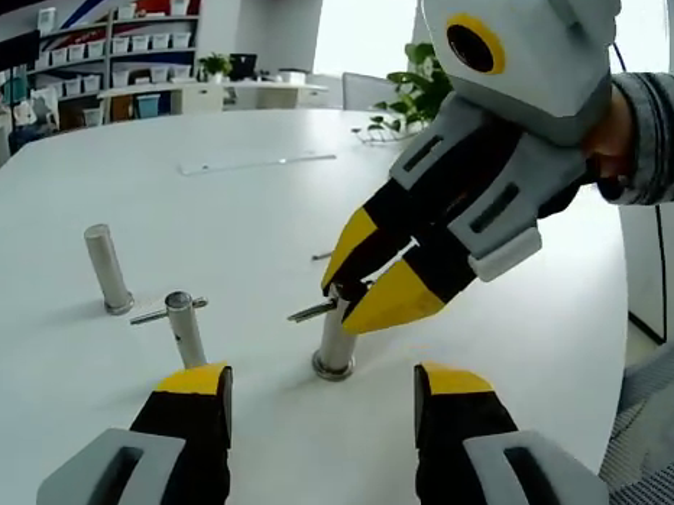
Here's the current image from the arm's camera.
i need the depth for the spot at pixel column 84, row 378 12.8 centimeters.
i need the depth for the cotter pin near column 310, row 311 15.2 centimeters.
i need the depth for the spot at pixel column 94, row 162 41.7 centimeters.
